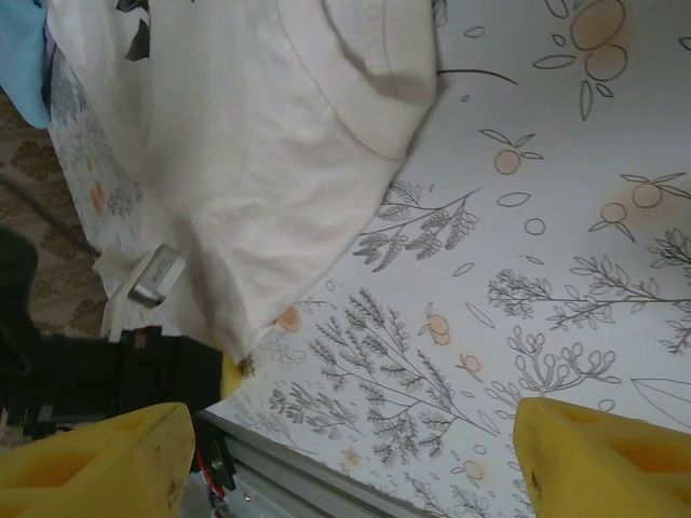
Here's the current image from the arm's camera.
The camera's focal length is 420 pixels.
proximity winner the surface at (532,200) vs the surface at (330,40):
The surface at (532,200).
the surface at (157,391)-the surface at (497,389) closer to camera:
The surface at (497,389).
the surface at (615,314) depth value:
12.4 centimetres.
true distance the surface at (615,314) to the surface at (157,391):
26.1 centimetres.
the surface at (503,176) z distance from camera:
13.8 centimetres.
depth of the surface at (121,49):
34.0 centimetres.
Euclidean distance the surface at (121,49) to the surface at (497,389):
37.3 centimetres.
